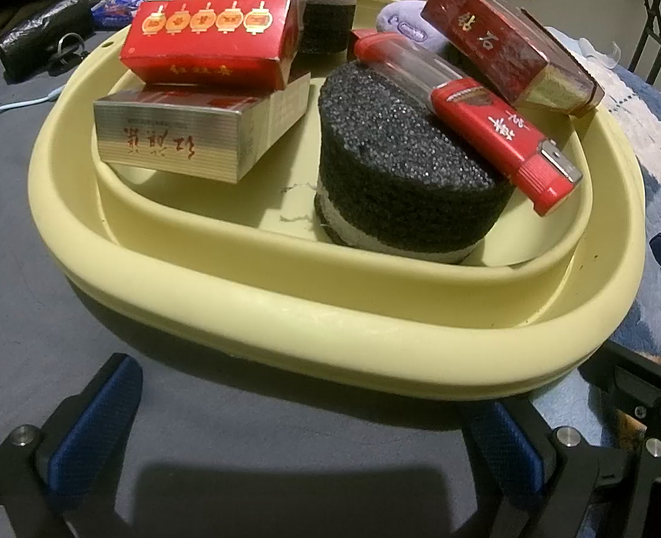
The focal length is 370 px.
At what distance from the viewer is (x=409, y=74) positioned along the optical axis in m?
0.092

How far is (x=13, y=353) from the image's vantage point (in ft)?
0.298

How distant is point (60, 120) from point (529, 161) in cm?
15.9

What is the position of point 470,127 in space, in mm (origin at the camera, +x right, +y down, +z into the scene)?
(37, -36, 85)

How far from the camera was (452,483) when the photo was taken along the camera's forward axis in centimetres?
9.3

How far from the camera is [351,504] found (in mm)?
87

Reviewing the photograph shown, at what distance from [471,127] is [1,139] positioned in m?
0.242

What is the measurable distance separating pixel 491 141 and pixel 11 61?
30.9 cm

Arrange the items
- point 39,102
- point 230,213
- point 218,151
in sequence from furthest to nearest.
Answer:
point 39,102 → point 230,213 → point 218,151

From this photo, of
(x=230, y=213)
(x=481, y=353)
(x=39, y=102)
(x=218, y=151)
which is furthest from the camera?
(x=39, y=102)

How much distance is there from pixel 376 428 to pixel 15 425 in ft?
0.386

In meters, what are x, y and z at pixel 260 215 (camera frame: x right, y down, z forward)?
(-0.025, -0.019, 0.127)

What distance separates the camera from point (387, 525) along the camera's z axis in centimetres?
8.5

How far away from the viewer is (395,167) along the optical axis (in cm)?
8.4

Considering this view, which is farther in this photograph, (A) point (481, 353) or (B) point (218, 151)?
(B) point (218, 151)

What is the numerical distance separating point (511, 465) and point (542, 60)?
0.113 metres

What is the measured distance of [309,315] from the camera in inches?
2.77

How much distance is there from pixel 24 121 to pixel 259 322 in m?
0.211

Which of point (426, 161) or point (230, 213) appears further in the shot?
point (230, 213)

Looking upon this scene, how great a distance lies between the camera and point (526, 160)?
7.9 centimetres

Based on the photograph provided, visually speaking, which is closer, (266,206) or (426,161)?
(426,161)

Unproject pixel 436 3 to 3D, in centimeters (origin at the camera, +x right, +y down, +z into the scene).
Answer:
(4.0, -9.2, 10.1)

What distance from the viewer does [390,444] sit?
0.321 ft
